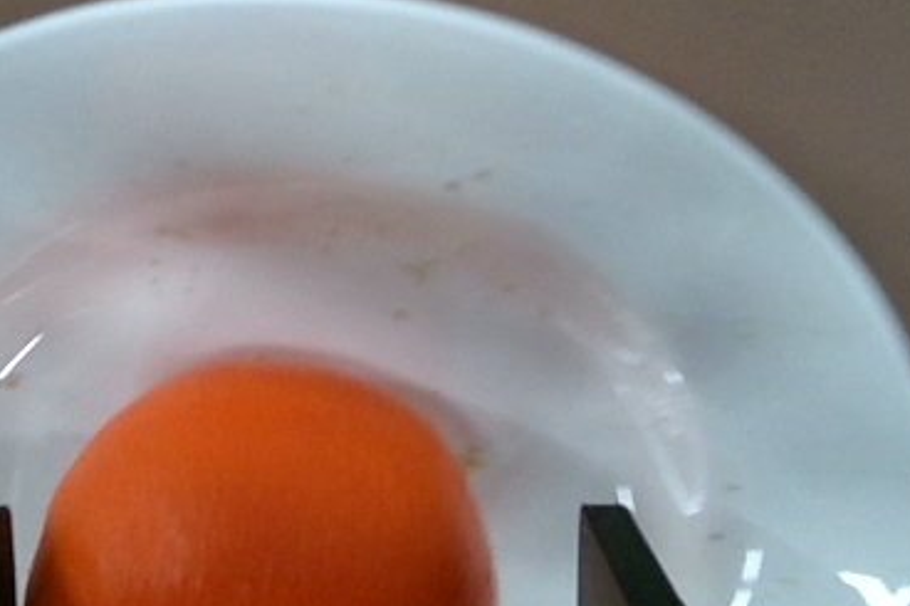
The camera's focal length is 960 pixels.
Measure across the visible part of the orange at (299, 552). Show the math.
Real span ≈ 6.9 cm
Edge pixels: (40, 552), (488, 552)
Apparent span = 488 - 40 = 448 px
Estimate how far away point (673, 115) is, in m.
0.146
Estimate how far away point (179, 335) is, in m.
0.175
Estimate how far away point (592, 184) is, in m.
0.155
